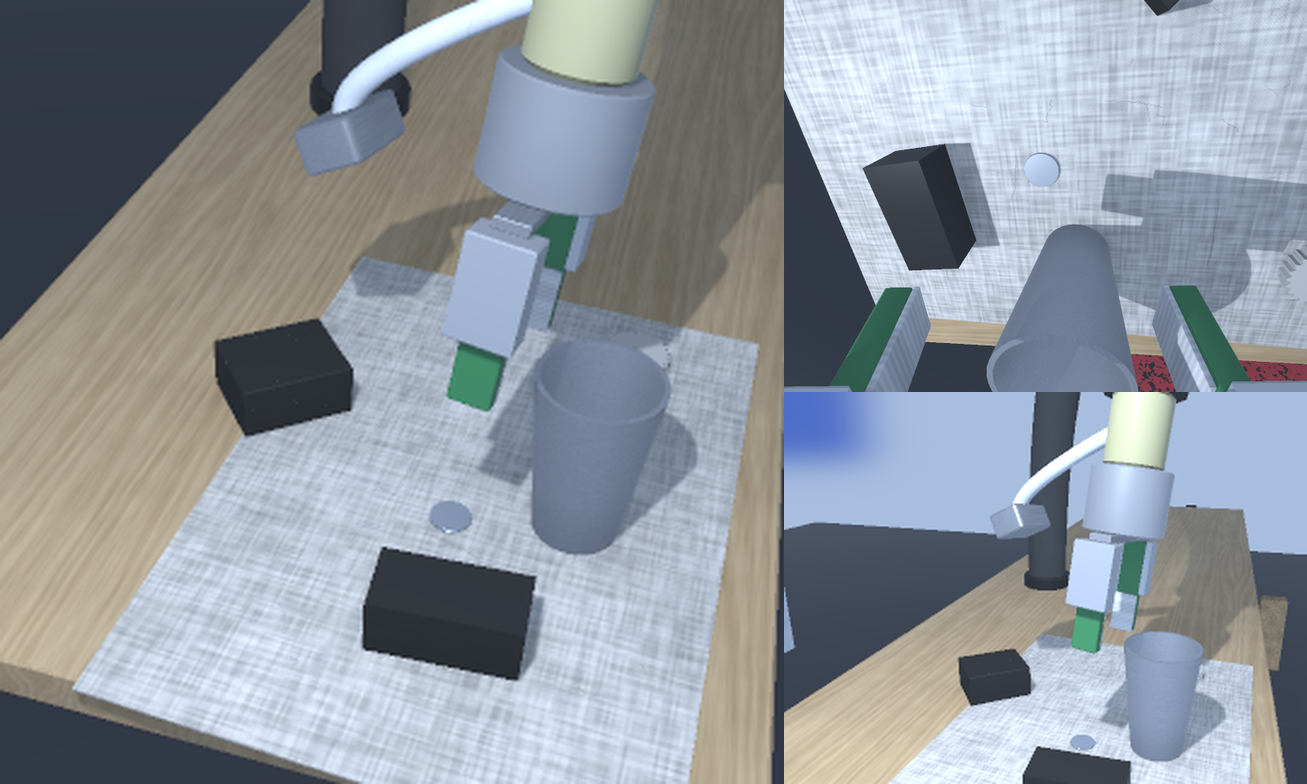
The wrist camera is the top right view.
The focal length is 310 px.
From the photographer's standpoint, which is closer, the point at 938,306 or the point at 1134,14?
the point at 1134,14

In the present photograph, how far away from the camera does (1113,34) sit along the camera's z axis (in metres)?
0.165

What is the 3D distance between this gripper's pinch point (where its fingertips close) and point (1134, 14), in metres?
0.150

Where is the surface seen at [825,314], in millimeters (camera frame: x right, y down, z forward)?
(-1205, 646, 1679)

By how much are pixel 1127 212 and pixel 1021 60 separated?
11.8cm

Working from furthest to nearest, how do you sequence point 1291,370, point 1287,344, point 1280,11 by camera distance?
point 1291,370, point 1287,344, point 1280,11

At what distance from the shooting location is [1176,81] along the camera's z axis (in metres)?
0.170

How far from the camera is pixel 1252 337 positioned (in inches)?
9.43

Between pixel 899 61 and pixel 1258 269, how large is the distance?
27.4 cm

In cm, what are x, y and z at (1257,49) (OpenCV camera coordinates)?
(10.8, -7.5, 15.7)

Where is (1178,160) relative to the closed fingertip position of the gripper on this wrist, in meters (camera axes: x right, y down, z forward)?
(0.083, -0.063, 0.072)

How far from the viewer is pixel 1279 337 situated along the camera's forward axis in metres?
0.235

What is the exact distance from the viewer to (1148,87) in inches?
6.81

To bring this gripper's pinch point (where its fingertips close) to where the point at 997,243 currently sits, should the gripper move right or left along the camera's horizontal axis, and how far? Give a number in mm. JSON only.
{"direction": "left", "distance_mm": 37}

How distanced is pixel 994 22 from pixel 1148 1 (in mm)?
82

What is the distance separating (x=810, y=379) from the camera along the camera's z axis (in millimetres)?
2022

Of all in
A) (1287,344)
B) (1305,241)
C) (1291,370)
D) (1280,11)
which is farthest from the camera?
(1291,370)

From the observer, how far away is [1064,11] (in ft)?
0.537

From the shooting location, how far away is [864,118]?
0.211 m

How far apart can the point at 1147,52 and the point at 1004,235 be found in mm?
154

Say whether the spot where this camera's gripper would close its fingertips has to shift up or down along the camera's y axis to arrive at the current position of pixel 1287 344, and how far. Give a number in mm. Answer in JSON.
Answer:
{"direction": "down", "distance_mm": 73}

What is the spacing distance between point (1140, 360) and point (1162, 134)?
22.83 inches

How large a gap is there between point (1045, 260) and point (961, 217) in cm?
7.4

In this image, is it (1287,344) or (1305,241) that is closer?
(1305,241)

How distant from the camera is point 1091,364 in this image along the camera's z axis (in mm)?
176

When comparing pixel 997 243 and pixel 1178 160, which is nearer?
pixel 1178 160

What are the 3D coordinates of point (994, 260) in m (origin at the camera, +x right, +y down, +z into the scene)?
(-0.041, 0.053, 0.248)
